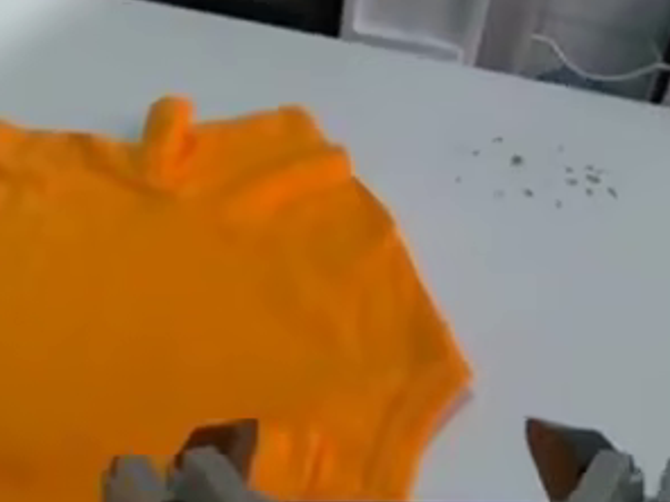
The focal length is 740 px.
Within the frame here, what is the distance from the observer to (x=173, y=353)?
0.35 meters

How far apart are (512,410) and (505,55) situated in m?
1.59

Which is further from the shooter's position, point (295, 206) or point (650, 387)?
point (295, 206)

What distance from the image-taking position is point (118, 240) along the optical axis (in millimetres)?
411

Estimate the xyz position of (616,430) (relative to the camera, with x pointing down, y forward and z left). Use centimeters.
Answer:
(8.4, 34.1, -13.2)

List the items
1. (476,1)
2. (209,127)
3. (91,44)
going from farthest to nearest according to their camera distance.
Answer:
(476,1) > (91,44) > (209,127)

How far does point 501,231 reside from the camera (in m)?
0.46

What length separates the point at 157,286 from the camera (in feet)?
1.27

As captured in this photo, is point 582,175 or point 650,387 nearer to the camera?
point 650,387

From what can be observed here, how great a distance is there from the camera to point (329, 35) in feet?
5.67

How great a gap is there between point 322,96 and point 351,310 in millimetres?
245

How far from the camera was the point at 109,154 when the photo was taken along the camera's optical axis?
18.58 inches

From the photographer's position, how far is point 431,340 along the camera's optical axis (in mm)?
373

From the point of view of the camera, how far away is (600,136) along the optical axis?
57.8 cm

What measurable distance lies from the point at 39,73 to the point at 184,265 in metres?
0.25

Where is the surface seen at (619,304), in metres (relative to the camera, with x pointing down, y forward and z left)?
(0.030, 0.415, -0.161)

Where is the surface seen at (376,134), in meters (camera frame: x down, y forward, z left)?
(-0.085, 0.540, -0.031)

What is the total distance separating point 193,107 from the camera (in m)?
0.54

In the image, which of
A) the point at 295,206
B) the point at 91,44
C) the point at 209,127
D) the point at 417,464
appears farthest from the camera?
the point at 91,44

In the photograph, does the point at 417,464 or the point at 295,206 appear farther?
the point at 295,206

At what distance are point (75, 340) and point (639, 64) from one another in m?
1.82

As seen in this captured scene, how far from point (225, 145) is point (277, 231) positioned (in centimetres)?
9.5

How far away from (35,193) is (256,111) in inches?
6.80
